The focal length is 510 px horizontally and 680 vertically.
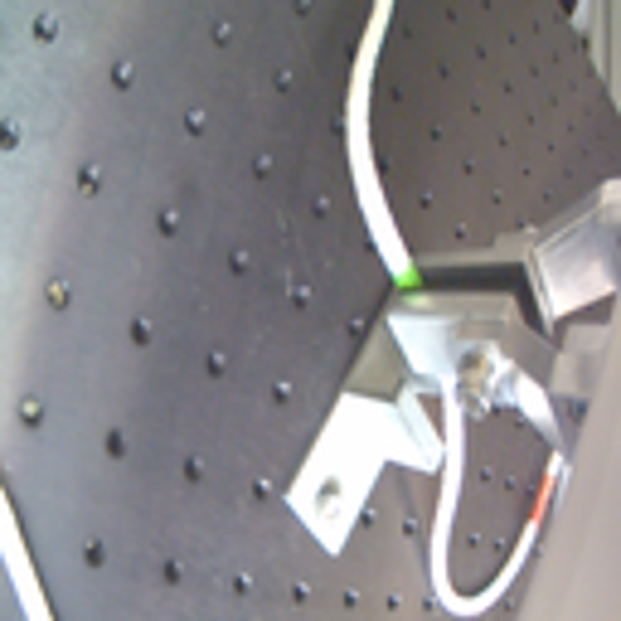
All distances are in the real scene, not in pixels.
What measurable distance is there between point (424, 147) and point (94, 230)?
0.459 feet

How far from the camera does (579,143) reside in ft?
1.015

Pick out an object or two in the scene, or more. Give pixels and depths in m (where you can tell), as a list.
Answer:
- cable (361,147)
- fixture (371,458): 0.190 m

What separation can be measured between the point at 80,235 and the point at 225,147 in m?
0.051

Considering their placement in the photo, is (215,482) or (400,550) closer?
(215,482)

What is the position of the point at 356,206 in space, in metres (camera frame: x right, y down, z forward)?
(0.019, -0.029, 0.189)

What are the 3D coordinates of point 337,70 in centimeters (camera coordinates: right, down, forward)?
(1.2, -6.7, 18.3)

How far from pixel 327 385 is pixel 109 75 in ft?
0.350

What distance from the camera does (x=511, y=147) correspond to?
25.5 centimetres

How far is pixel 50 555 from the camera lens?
0.407 feet

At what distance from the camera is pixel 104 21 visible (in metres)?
0.133

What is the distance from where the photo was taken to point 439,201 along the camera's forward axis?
217mm

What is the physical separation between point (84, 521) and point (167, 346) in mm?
45

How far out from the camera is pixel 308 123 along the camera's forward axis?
17.6 centimetres

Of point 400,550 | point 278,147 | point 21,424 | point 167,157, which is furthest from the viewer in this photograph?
point 400,550

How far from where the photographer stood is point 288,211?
0.171 meters

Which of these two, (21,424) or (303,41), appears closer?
(21,424)

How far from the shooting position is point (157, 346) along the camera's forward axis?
0.473 ft
